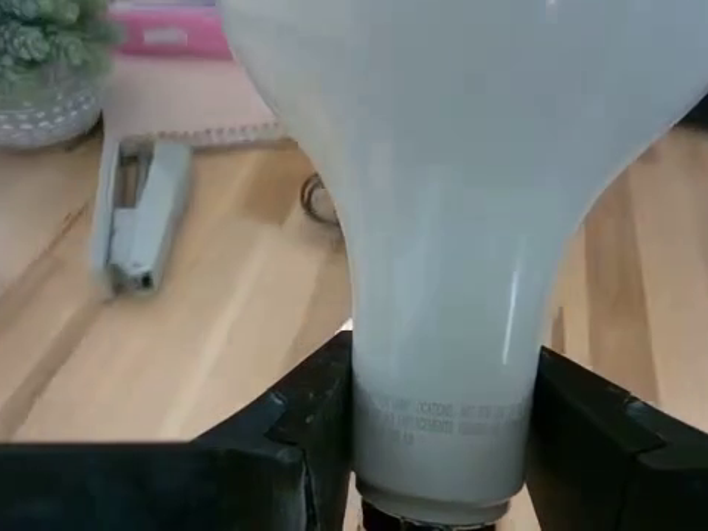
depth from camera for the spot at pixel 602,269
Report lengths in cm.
~34.5 centimeters
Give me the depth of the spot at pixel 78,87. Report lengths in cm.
~33.1 centimeters
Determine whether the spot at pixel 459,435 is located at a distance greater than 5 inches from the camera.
no
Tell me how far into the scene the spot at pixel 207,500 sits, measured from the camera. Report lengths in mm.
~35 millimeters
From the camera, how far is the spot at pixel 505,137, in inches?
~2.6 inches
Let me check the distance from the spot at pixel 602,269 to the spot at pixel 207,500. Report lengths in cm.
~36.6 centimeters
